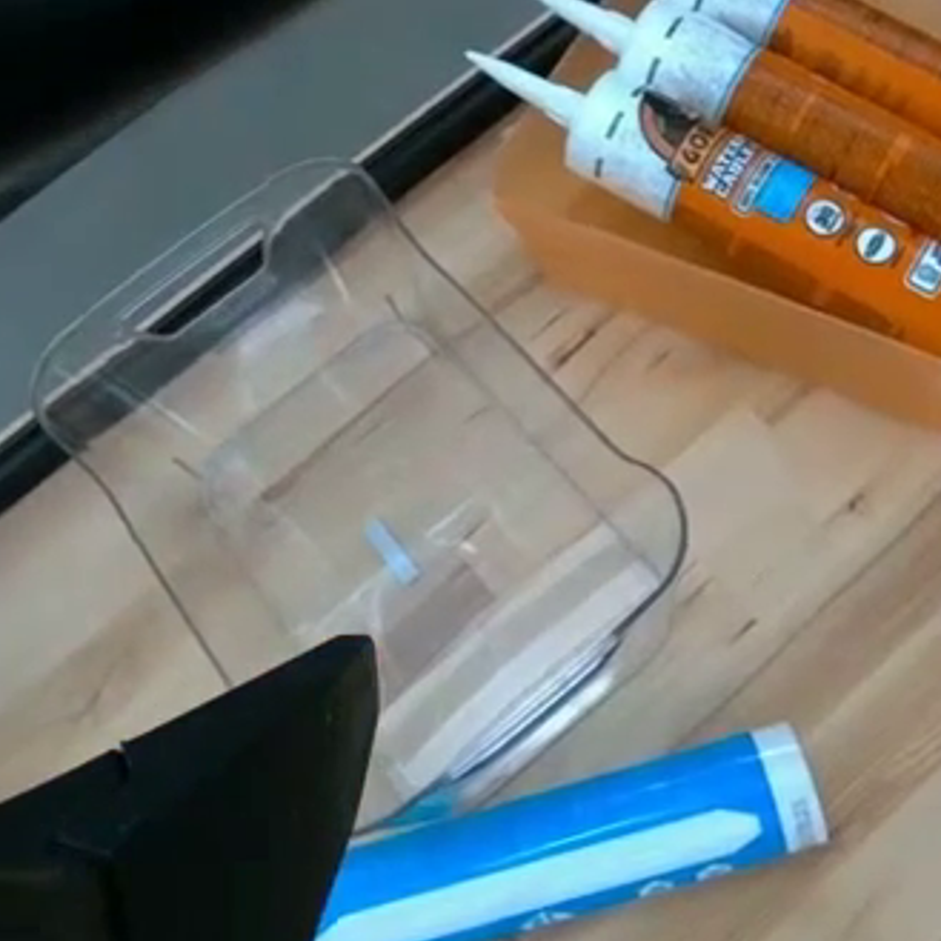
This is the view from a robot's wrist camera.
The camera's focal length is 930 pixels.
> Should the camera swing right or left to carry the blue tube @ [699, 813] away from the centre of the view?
left
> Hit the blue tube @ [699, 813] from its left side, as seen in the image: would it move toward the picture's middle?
no
